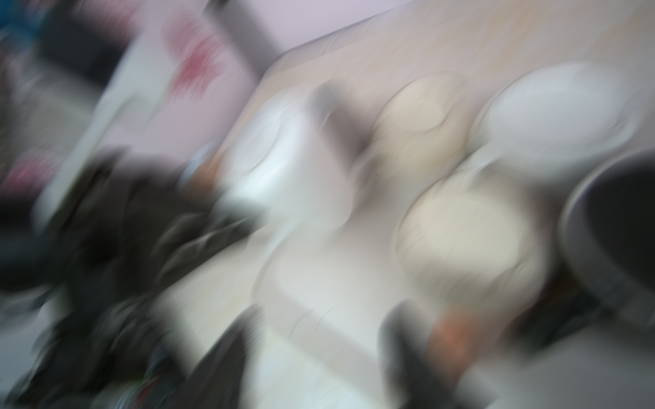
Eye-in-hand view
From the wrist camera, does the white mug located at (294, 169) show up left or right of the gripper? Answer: left
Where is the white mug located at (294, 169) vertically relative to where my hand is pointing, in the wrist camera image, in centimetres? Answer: 3.6 cm up
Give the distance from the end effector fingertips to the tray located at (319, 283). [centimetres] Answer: 20.1 cm
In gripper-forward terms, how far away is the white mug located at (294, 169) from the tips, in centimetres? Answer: 7.2 cm
